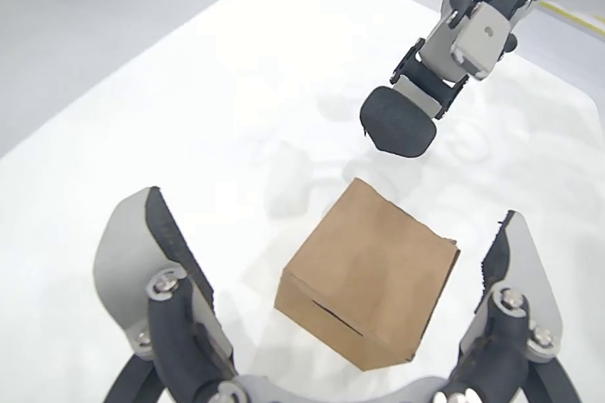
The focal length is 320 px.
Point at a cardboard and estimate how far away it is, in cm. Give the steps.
Pixel: (364, 285)
Edges: (307, 239), (428, 320)
Apparent size = √((428 − 307)² + (320 − 239)²) = 146 px
Actual size ≈ 8.1 cm
Distance from the camera = focal length × actual size ÷ apparent size = 320 × 8.1 ÷ 146 = 17.8 cm
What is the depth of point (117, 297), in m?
0.073
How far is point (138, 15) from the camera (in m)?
1.260
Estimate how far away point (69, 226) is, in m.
0.217
